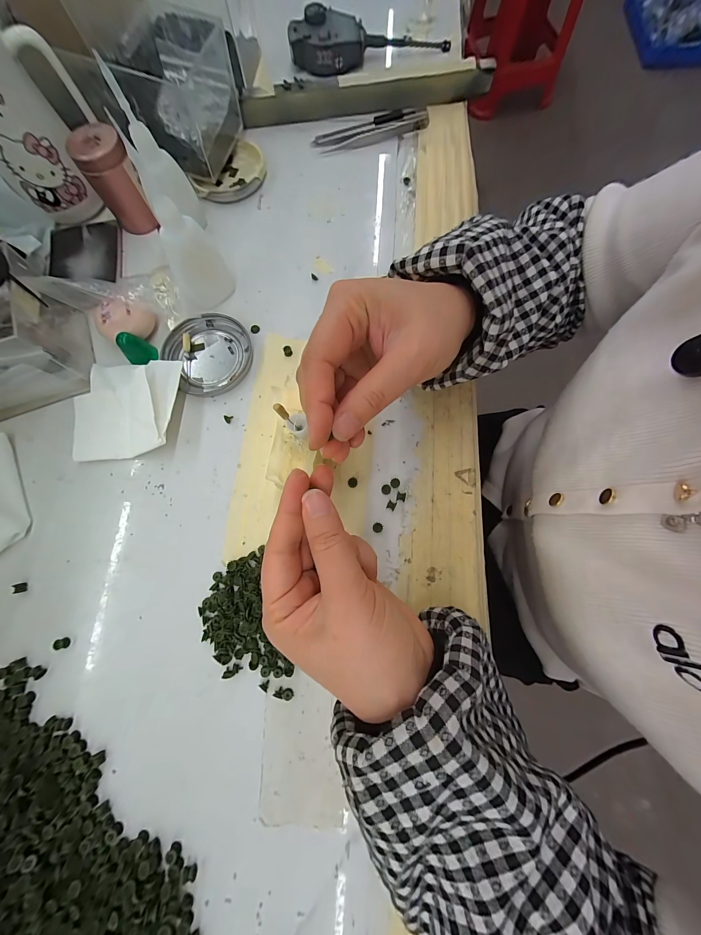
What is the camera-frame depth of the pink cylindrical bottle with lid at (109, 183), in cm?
28.8
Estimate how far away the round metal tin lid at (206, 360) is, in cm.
27.3
